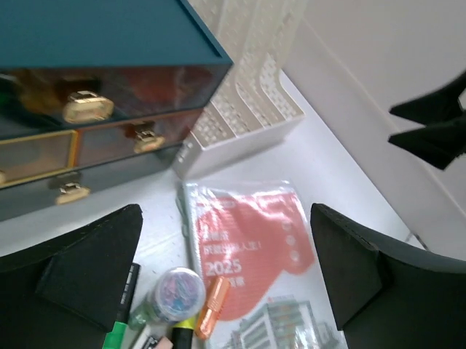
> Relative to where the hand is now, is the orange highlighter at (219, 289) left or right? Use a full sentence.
With the gripper as reference, the orange highlighter at (219, 289) sits to the left.
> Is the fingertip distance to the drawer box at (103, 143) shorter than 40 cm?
yes
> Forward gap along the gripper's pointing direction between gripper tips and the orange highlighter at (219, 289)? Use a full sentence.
Moving straight along its axis, the tool tip reaches the level of the orange highlighter at (219, 289) after 4.9 cm.
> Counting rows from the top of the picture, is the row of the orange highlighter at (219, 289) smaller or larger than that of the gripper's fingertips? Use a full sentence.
The row number is larger for the orange highlighter at (219, 289).
